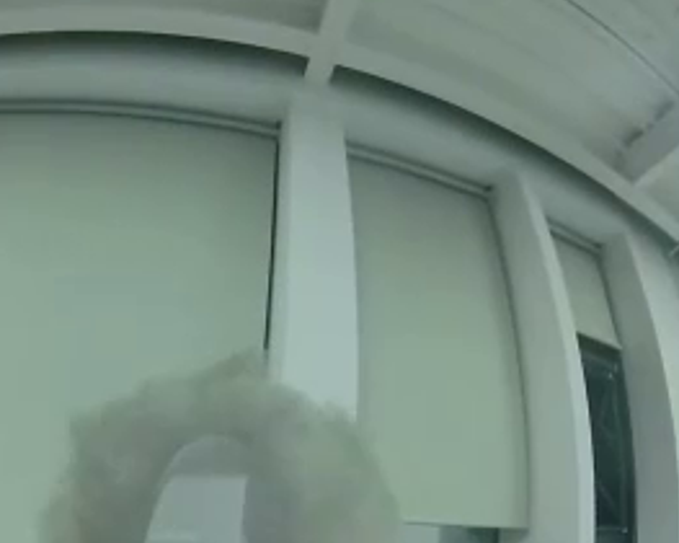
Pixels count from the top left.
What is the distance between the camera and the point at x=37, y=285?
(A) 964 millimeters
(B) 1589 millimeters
(A)
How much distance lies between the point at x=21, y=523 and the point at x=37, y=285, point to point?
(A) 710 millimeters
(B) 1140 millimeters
(A)
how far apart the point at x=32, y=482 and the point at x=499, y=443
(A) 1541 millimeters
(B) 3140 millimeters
(A)
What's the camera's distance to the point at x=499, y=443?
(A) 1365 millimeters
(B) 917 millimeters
(A)
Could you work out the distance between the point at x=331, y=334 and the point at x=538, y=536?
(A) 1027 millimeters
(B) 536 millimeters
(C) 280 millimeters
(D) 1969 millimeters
(A)
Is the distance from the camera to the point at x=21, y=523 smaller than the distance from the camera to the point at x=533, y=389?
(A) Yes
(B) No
(A)
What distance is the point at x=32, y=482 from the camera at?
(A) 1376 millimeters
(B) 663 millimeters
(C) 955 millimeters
(B)
